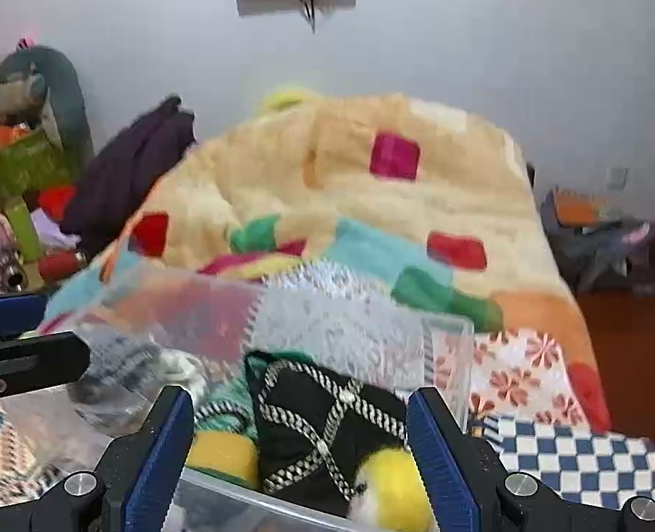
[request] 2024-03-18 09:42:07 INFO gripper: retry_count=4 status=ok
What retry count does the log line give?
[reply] The log line gives a retry count of 4.
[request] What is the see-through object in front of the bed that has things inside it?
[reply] It is a clear plastic bin.
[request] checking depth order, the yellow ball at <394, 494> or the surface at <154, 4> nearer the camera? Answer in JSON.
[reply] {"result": "yellow ball at <394, 494>"}
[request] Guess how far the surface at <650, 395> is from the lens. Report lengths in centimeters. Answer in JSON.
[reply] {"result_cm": 94.0}
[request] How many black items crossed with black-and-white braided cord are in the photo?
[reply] There is one.
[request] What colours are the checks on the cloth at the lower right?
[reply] Blue and white.
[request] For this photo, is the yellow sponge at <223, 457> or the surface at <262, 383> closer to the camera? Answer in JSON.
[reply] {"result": "yellow sponge at <223, 457>"}
